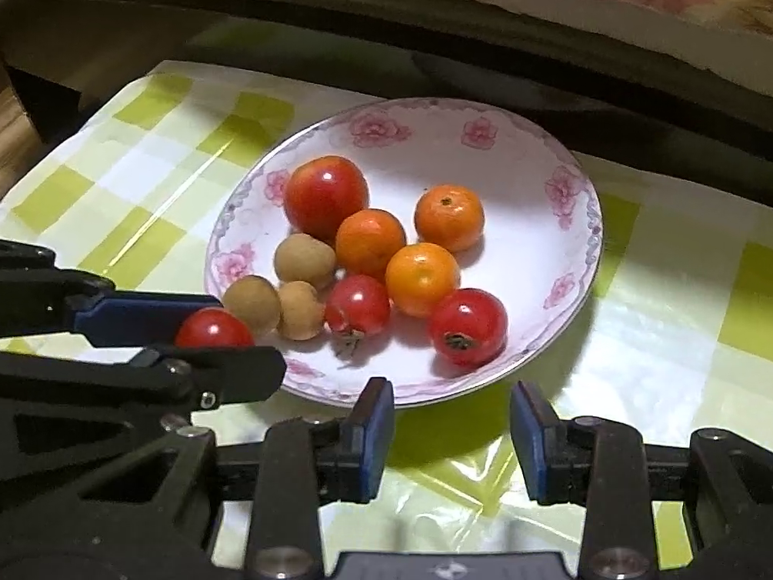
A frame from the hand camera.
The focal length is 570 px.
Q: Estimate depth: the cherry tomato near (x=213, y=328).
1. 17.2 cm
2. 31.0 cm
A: 1.
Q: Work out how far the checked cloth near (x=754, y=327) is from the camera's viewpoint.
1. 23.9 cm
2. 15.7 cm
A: 1.
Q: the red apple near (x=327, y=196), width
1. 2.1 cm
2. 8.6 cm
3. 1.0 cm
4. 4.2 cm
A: 4.
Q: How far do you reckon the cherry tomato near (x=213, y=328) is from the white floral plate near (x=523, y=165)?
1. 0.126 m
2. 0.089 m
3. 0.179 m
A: 3.
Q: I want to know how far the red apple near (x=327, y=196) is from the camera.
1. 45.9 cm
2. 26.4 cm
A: 2.
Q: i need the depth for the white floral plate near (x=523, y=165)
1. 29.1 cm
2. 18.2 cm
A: 1.
